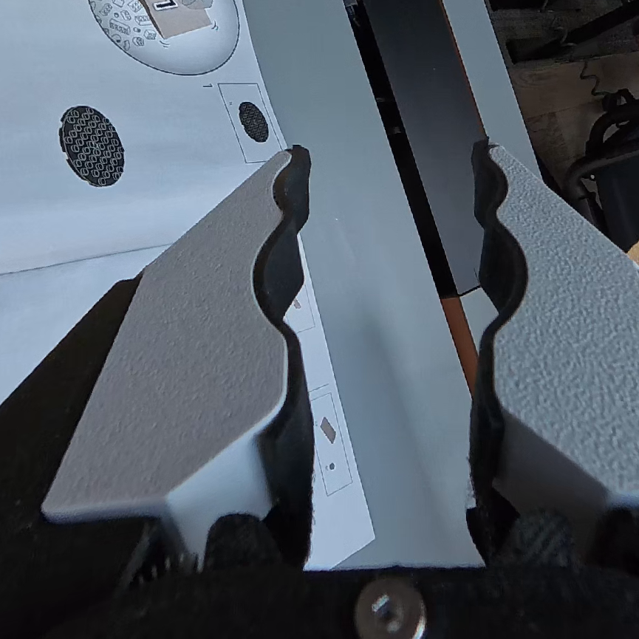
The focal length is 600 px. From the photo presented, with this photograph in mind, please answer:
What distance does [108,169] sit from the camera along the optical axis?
12.03 inches

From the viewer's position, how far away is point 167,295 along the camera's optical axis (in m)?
0.095

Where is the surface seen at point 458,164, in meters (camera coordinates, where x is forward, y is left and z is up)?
(0.462, -0.116, 0.130)

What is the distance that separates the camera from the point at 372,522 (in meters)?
0.391

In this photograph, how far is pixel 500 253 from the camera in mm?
98

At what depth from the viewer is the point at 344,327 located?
389 millimetres

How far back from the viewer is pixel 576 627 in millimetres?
53

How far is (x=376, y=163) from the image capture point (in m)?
0.413

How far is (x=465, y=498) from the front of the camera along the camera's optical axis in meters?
0.435

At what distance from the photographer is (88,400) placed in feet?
0.269

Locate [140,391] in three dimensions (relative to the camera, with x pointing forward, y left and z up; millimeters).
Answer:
(82, 21, -8)

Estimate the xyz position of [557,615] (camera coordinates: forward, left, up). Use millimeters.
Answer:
(54, -21, -24)
